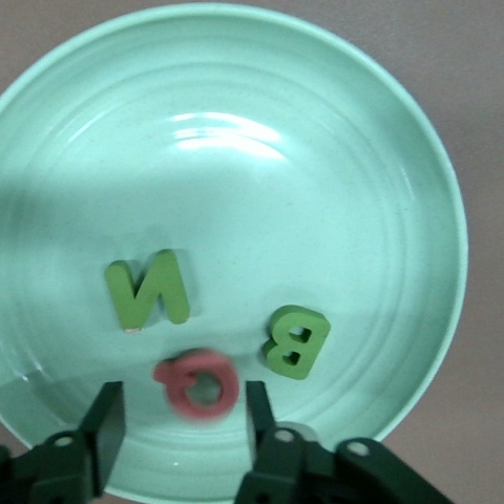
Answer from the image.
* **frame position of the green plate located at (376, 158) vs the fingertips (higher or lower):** higher
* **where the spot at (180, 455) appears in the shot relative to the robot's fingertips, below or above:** below
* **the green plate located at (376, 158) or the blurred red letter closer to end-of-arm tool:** blurred red letter
